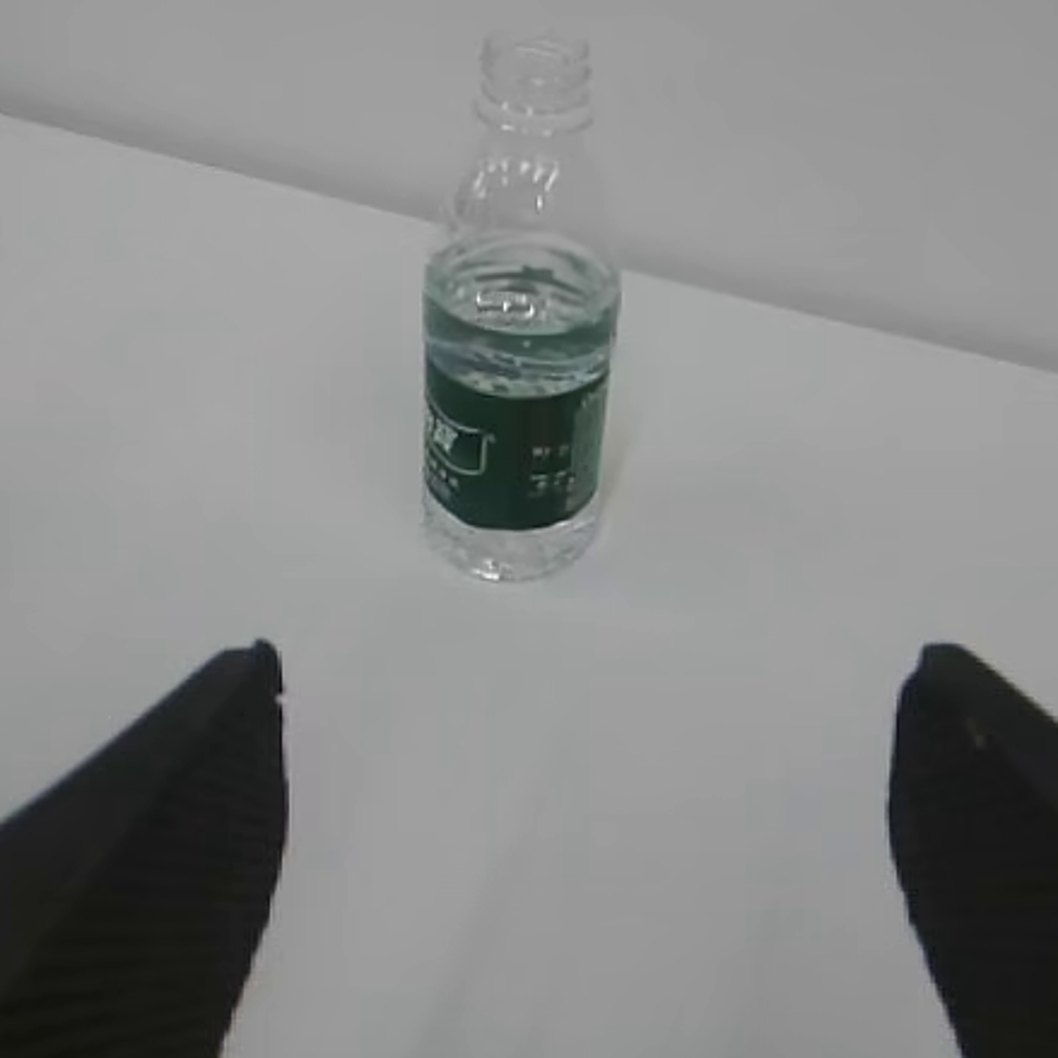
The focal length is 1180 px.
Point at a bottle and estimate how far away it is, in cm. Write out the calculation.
Position in the image: (524, 285)
Edges: (425, 307), (618, 307)
Size in pixels = 618 - 425 = 193 px
Actual size ~ 5.7 cm
Depth = focal length * actual size / size in pixels = 1180 * 5.7 / 193 = 34.8 cm
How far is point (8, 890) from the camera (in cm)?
7.5
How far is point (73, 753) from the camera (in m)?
0.331
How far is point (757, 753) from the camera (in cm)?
35.0
